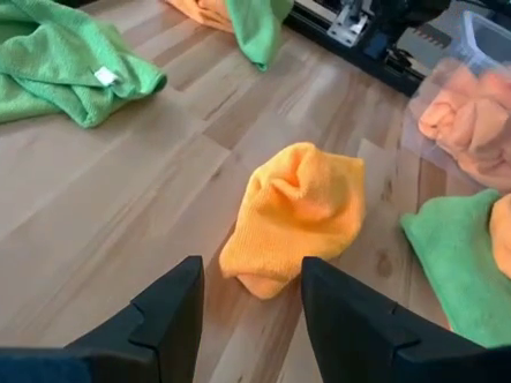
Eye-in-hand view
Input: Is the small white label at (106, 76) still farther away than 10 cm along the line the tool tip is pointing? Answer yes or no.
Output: Yes
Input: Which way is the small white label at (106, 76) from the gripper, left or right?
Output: Confirmed: left.
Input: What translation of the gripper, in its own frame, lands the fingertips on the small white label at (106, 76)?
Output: Shift 12.8 cm left, 5.4 cm up and 30.0 cm forward.
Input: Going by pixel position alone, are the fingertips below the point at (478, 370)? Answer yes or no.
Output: No.
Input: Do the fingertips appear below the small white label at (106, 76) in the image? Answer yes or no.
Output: Yes.
